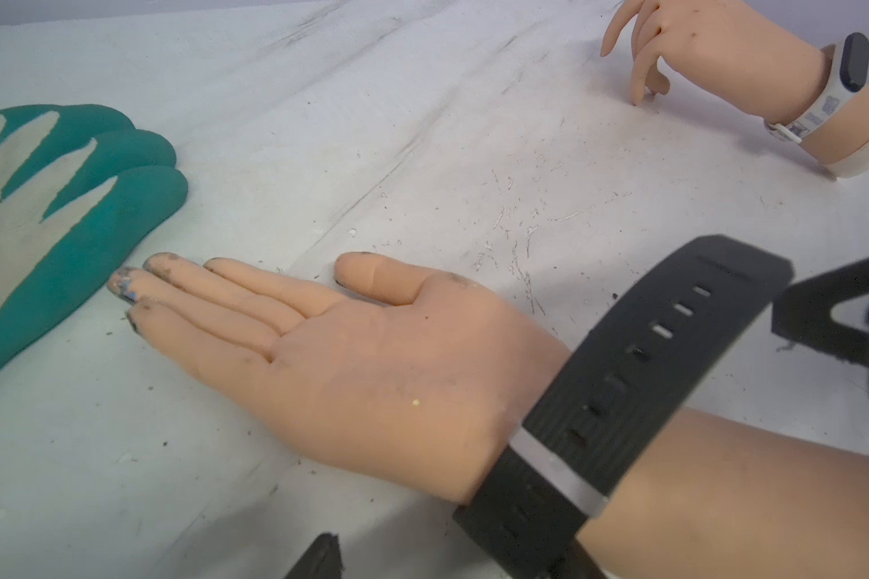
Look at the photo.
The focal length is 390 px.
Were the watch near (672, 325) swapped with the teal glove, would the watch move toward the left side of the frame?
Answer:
yes
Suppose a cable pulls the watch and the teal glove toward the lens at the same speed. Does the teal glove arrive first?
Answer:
no
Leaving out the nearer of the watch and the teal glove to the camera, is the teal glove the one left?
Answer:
yes
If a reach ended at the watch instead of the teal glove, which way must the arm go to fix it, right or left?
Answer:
left
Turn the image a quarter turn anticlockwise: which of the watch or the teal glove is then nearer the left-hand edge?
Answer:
the teal glove
